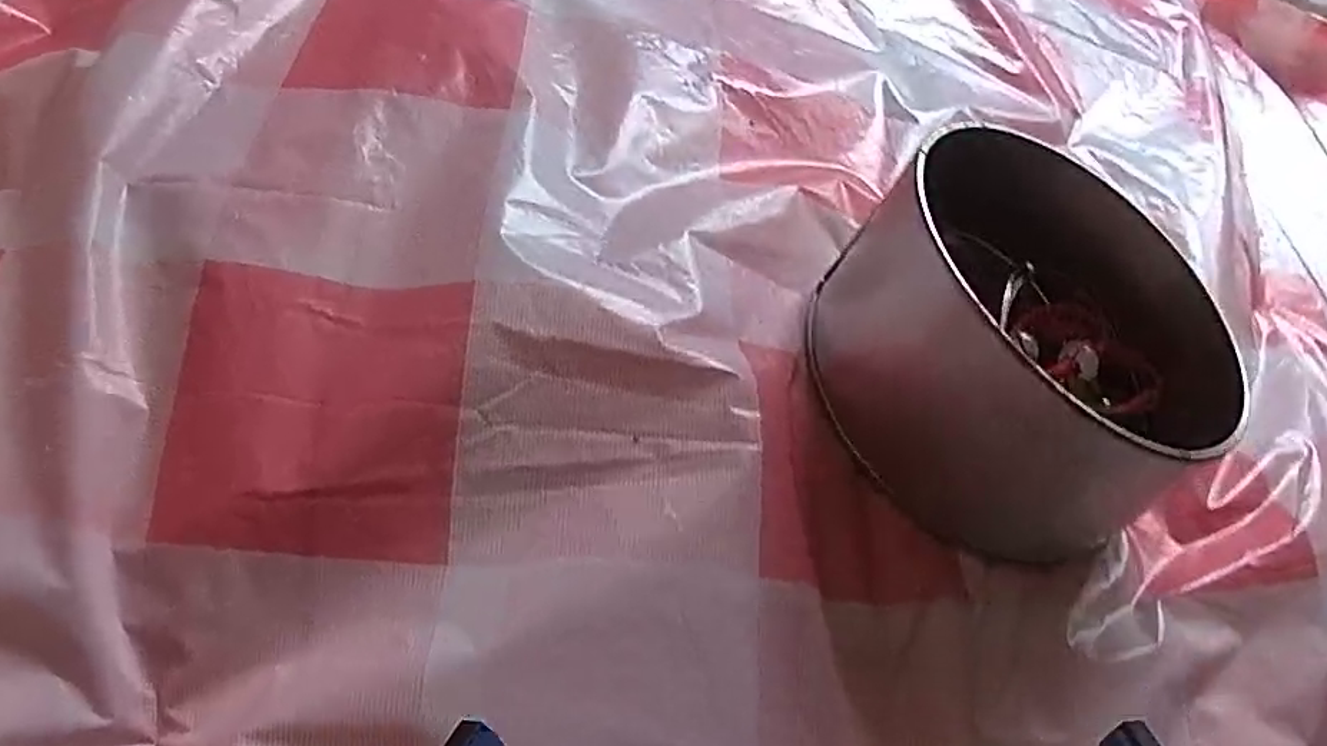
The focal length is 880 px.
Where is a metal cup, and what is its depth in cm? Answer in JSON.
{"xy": [941, 405], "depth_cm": 17.1}
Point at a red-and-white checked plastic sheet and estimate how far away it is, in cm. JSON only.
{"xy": [256, 212], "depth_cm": 14.6}
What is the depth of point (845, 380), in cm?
18.8
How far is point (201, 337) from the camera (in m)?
0.13
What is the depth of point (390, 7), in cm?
18.6
